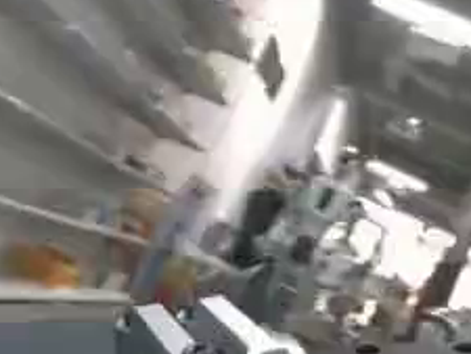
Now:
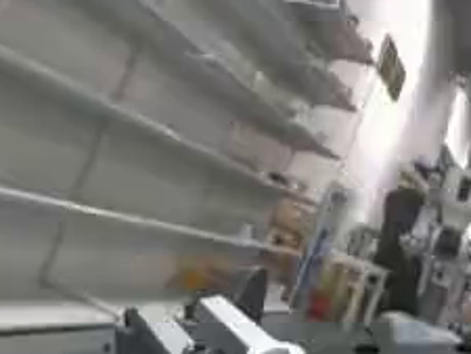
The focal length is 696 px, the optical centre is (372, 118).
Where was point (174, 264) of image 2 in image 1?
[6, 242]
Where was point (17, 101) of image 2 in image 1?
out of view
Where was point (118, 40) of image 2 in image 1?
out of view
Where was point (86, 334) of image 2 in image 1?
out of view
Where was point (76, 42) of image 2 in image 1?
out of view
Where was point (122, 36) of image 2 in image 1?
out of view
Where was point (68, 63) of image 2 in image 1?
out of view
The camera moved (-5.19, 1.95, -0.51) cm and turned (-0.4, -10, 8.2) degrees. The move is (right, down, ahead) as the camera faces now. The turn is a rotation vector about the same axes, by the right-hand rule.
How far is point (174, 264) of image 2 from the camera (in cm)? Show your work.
Same point in image 1: (6, 242)
Lens distortion: small
With the camera's turn undone = (6, 242) rotated by (0.4, 10, -8.2) degrees = (168, 268)
Parallax in x = 168 − 174 = -6 px, too small to triangulate
Depth by eye ≈ 328.7 cm
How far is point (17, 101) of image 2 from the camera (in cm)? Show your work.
Same point in image 1: out of view, so can't triangulate
Depth by eye ≈ 206.5 cm
